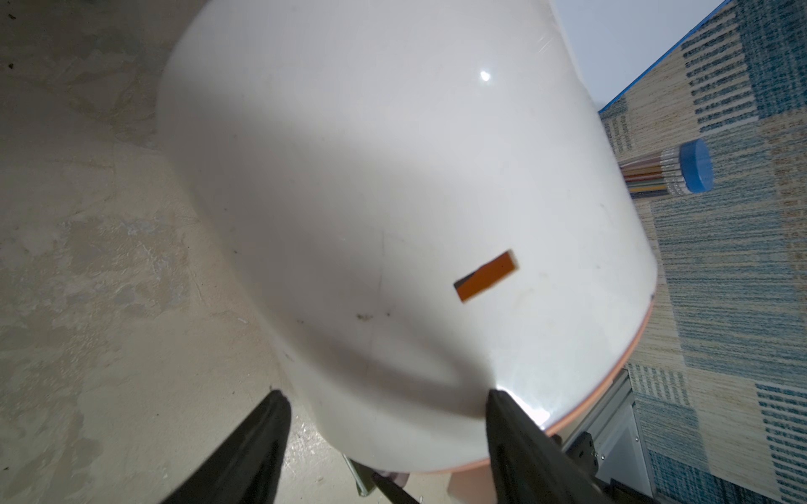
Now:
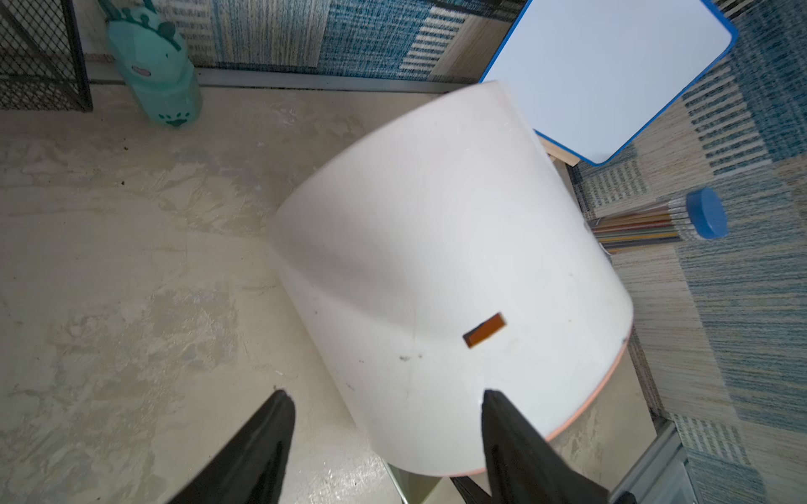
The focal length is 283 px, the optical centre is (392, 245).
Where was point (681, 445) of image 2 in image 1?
[631, 390]
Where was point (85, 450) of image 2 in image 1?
out of view
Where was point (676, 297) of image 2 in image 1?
hidden
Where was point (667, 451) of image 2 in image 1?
[619, 396]
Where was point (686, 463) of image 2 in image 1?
[633, 405]
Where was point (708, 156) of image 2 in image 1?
[697, 112]
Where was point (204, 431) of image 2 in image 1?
[149, 386]
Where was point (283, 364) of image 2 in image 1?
[247, 311]
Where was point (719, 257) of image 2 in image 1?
[692, 216]
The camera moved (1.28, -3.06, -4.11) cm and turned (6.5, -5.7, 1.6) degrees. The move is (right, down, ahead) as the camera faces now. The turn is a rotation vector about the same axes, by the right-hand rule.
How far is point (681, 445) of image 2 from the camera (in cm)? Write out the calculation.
Same point in image 1: (631, 390)
Lens distortion: small, but non-square pixels can throw off triangulation
Depth ≈ 58.6 cm
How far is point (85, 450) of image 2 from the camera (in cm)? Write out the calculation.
Same point in image 1: out of view, so can't triangulate
Depth ≈ 23.4 cm
